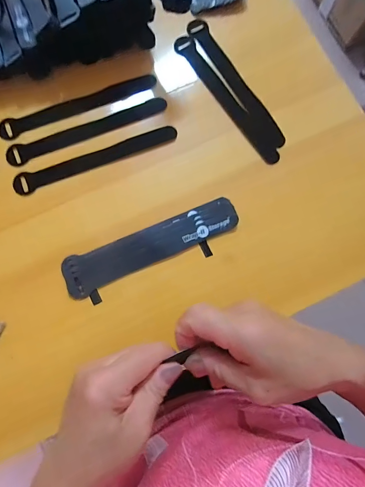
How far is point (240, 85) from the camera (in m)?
0.374
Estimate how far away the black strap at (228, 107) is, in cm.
37.5
